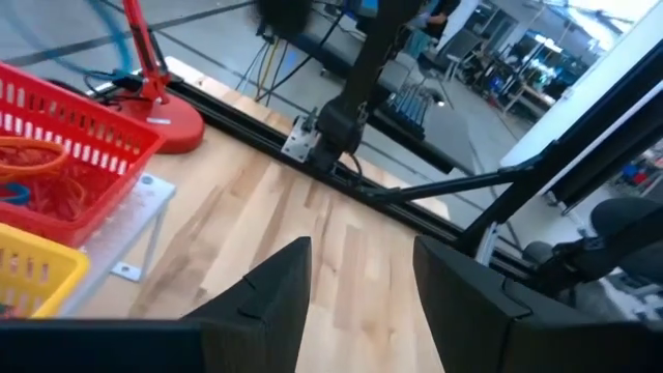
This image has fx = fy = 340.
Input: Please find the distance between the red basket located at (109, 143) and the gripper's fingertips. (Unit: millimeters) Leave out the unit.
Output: 248
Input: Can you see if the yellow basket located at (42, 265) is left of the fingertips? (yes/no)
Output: yes
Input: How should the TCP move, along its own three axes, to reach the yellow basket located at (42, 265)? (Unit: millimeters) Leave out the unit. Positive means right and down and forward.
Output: -157, 37, 46
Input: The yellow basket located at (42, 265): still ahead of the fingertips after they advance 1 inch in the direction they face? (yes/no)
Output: yes
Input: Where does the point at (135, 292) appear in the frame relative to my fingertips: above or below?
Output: below
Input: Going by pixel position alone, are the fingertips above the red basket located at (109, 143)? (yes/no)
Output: no
